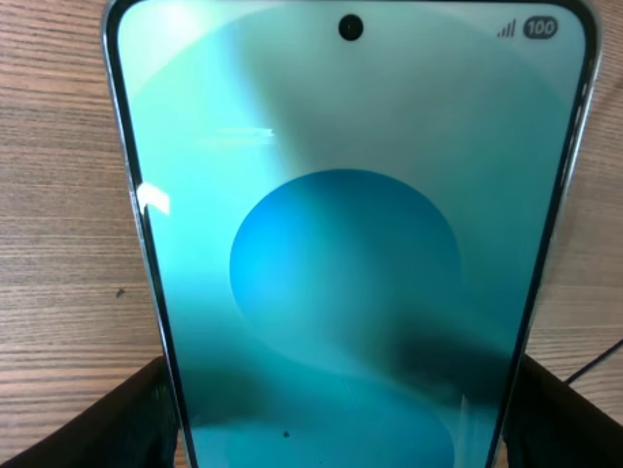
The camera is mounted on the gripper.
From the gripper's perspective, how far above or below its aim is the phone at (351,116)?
Shift 0.057 m up to line up.
